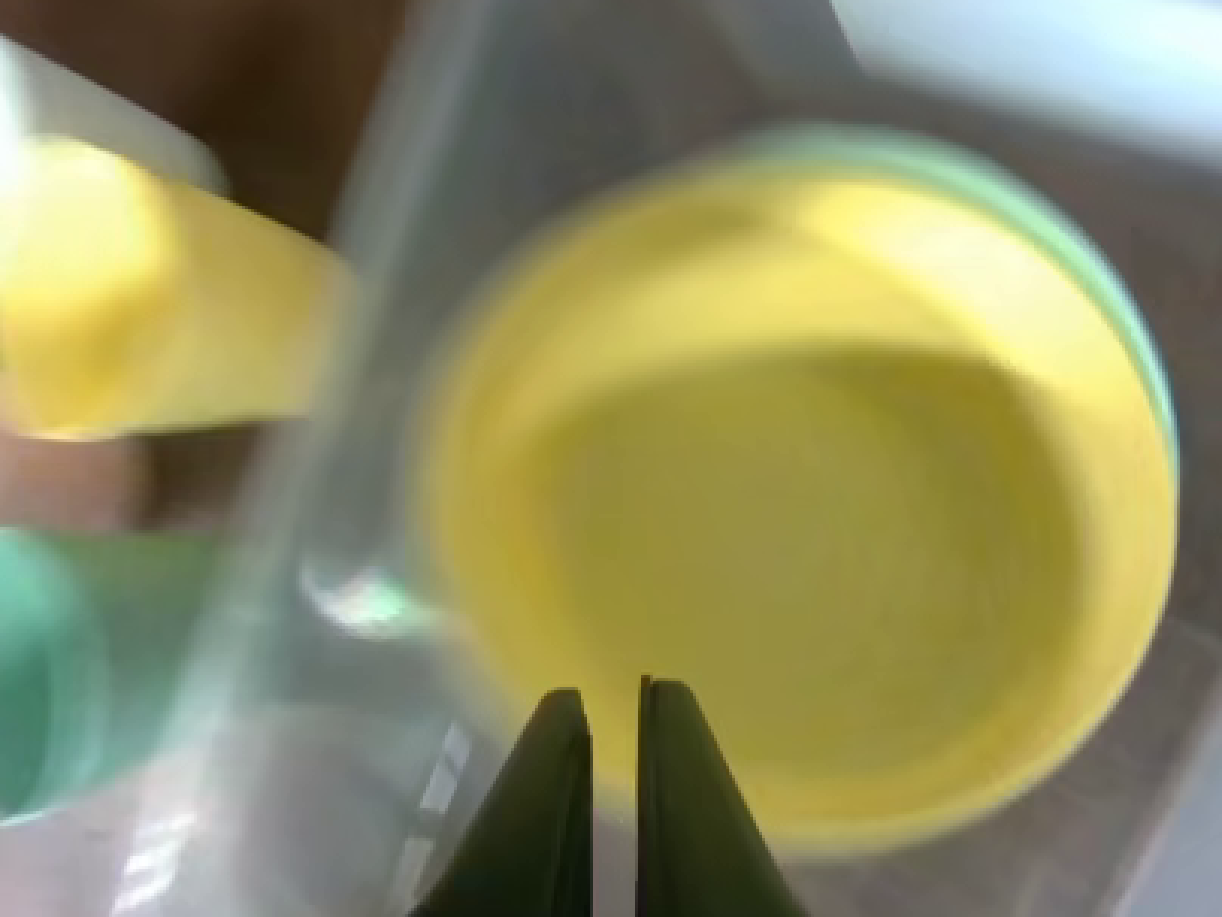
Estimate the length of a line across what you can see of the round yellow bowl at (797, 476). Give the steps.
Real size ~ 13.3 cm
Edges: (438, 391), (1159, 609)
Apparent size = sqrt((1159 - 438)**2 + (609 - 391)**2) = 753 px
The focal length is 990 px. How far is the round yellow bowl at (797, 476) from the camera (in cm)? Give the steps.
Depth = focal length * real size / apparent size = 990 * 13.3 / 753 = 17.5 cm
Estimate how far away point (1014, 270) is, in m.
0.160
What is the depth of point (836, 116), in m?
0.242
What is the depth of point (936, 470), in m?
0.169
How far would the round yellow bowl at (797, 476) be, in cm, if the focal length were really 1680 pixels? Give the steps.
Depth = focal length * real size / apparent size = 1680 * 13.3 / 753 = 29.7 cm
